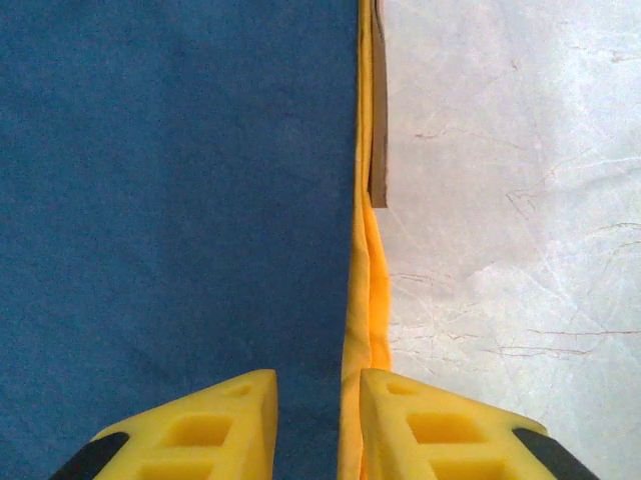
distance from camera to pixel (384, 441), in centimeters? Number only.
6.5
Pixel (519, 432) is how far from the camera, in centimeters? Number only.
6.2
From this vantage point, how far off is pixel (339, 321), in centimeters? Number only.
9.3
Which lies at a shorter distance from the camera: pixel (622, 38) or pixel (264, 346)?
pixel (264, 346)
For this image, determine the depth of pixel (122, 379). Measure in centimeters. Number only.
9.4
